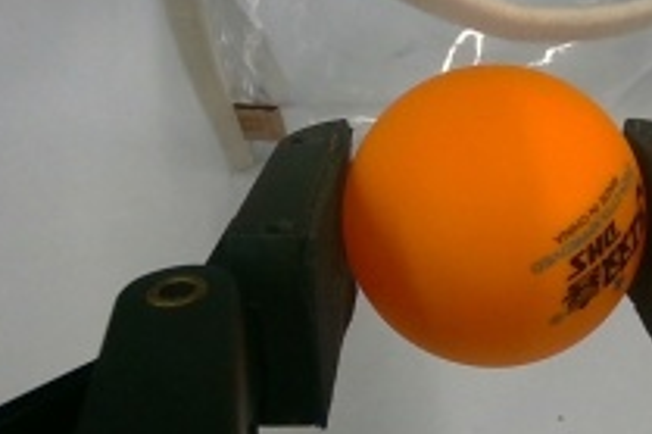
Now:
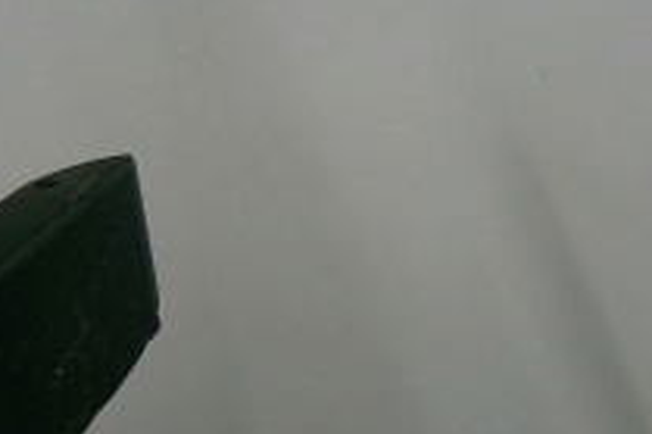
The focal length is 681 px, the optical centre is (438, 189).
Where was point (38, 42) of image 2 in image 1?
hidden
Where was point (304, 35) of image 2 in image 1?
hidden
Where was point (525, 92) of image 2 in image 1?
out of view
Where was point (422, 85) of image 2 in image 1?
[393, 415]
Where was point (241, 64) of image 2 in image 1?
hidden
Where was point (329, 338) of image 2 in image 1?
out of view
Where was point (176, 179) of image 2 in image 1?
out of view
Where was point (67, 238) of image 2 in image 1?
on the gripper
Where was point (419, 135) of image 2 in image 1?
out of view
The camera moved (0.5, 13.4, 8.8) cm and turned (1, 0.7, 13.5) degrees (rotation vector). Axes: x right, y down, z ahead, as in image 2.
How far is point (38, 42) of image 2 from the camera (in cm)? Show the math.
In image 1: hidden, so can't triangulate
Depth by eye ~ 21.1 cm
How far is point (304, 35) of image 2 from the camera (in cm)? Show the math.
In image 1: hidden, so can't triangulate
Depth by eye ~ 20.6 cm
